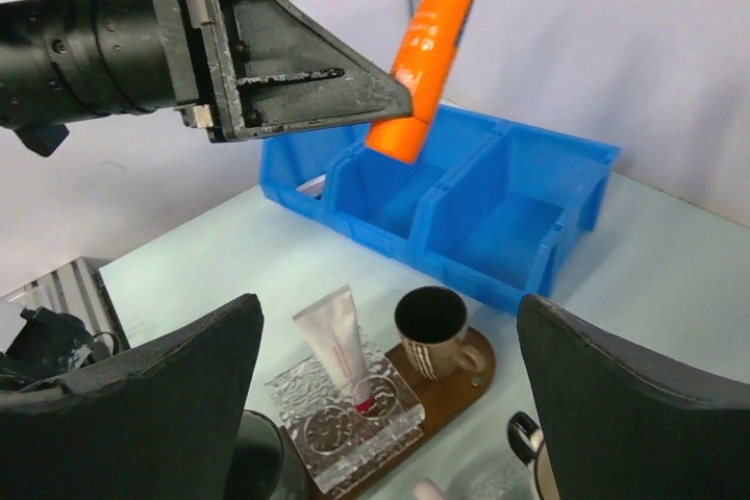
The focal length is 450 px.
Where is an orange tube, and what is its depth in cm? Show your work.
Pixel: (429, 47)
Edges: (394, 65), (445, 83)
Span in the image = sqrt((445 - 394)^2 + (83 - 65)^2) = 54 px
True span: about 2.6 cm
Distance from the camera = focal length * true span / span in the image = 450 * 2.6 / 54 = 21.7 cm
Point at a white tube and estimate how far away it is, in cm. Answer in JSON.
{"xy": [325, 322], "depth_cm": 34.3}
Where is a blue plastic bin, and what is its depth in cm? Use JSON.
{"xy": [478, 214], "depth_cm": 62.4}
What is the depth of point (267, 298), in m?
0.602
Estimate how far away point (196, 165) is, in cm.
76.2
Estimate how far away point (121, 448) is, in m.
0.072
